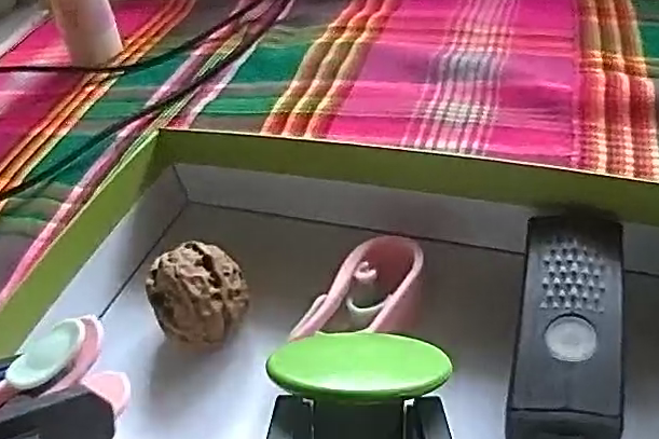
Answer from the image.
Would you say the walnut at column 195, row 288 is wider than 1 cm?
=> yep
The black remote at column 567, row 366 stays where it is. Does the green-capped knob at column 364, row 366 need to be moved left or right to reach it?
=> right
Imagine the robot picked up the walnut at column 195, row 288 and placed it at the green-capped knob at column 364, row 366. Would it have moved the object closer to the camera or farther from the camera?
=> closer
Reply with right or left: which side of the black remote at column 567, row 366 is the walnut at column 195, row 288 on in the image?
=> left
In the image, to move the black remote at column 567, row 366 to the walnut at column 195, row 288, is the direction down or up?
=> up
